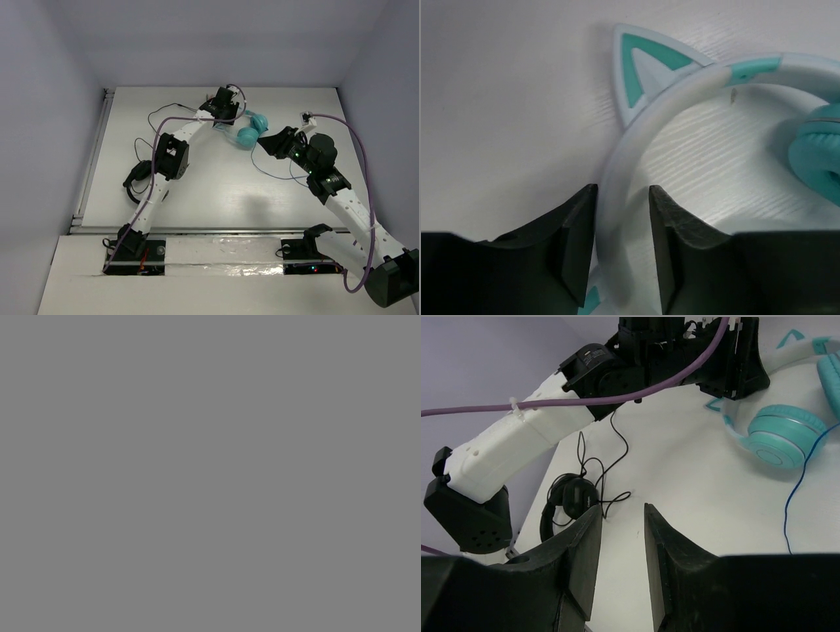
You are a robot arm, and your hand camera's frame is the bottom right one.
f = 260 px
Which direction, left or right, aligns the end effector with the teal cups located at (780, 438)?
right
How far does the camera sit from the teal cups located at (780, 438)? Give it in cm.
~28.8 centimetres
